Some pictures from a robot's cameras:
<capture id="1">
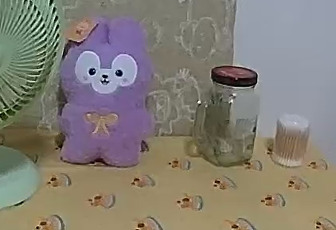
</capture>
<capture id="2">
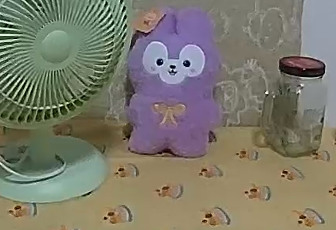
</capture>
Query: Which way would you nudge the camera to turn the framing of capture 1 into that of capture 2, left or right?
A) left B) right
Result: A
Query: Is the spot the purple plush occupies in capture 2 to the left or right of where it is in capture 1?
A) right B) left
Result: A
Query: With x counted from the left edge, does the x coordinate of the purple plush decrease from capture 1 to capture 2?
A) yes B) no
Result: B
